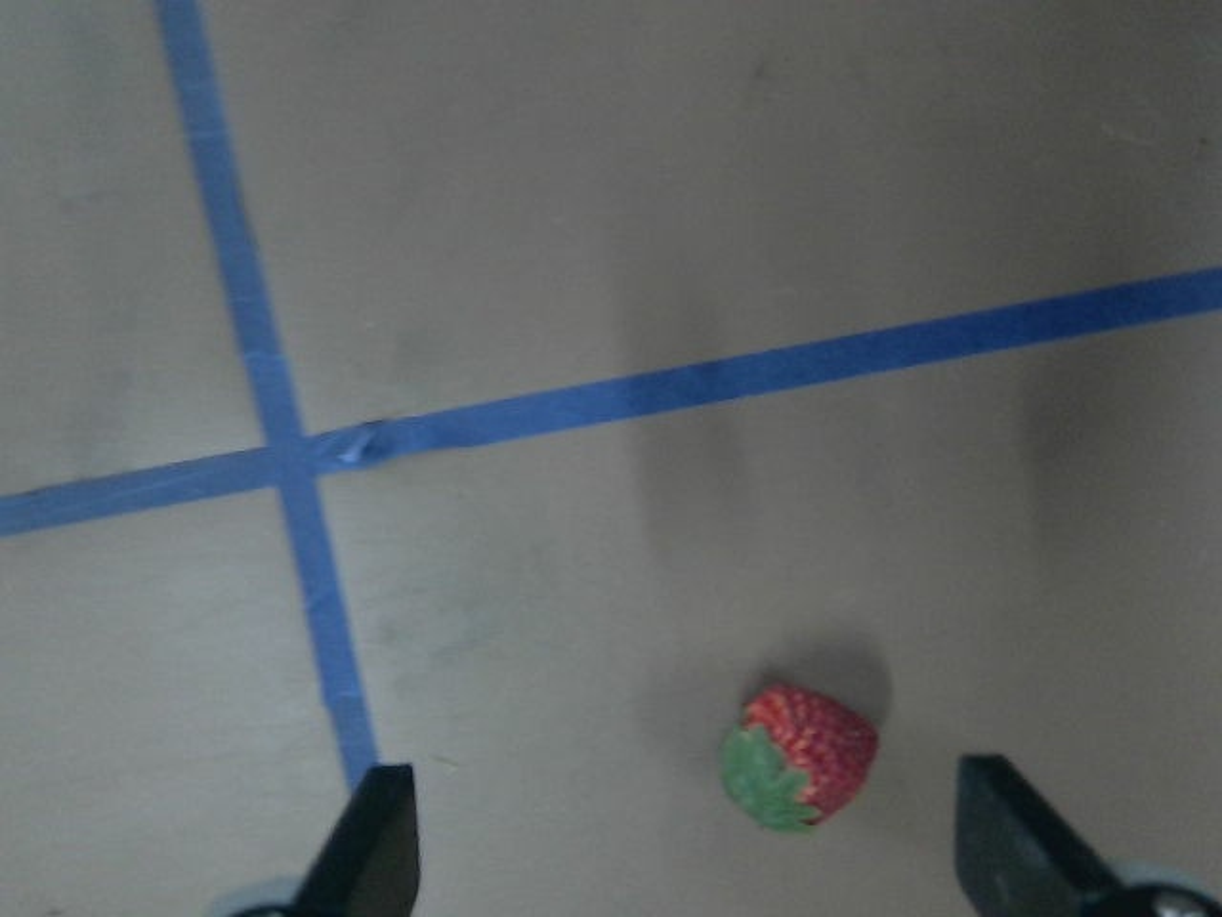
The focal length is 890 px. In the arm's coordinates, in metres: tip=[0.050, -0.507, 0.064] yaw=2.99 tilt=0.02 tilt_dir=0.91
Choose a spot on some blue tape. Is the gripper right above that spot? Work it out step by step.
Blue tape: at (188, 56)
Spot straight below the gripper: (667, 667)
Offset right in the image ≈ -0.105 m
Offset up in the image ≈ 0.144 m
Image right, in the arm's axes = (cos(yaw), sin(yaw)) = (cos(2.99), sin(2.99)) = (-0.989, 0.151)
Image up, in the arm's axes = (-sin(yaw), cos(yaw)) = (-0.151, -0.989)
Move = offset right * image right + offset up * image up = -0.105 * (-0.989, 0.151) + 0.144 * (-0.151, -0.989) = (0.082, -0.158) m
Goal = tip + move = (0.050, -0.507) + (0.082, -0.158) = (0.132, -0.665) m
Distance to move = sqrt(0.082^2 + (-0.158)^2) = 0.178 m
Lined up (within 0.02 m)? 0.178 >= 0.02, so no
